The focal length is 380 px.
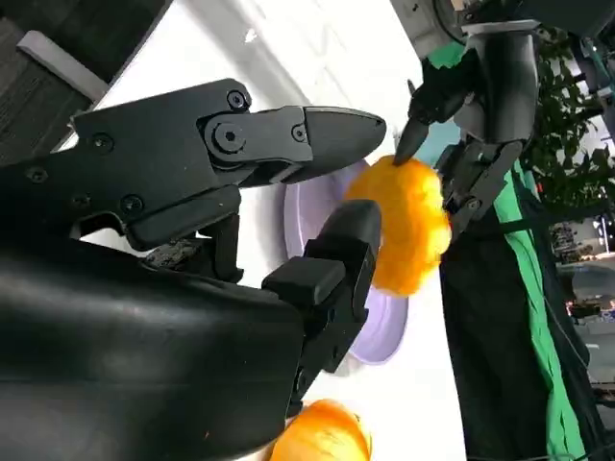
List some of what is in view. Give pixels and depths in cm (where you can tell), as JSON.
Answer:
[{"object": "bread", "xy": [408, 226], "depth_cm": 23.6}, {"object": "plate", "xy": [380, 331]}]

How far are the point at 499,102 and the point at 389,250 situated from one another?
109mm

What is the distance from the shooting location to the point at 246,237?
9.78 inches

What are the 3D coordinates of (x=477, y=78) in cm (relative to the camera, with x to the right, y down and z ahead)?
(10.2, -9.1, 22.4)

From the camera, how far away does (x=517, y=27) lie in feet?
0.653

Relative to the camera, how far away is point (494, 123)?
218 millimetres

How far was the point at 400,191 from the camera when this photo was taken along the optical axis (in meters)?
0.246

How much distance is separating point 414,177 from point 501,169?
53mm

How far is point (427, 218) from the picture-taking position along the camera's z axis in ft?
0.765

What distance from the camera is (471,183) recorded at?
0.797 ft

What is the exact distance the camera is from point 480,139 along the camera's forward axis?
229 mm

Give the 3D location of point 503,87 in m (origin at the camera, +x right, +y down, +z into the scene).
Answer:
(0.111, -0.080, 0.211)

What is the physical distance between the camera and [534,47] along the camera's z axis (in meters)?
0.210
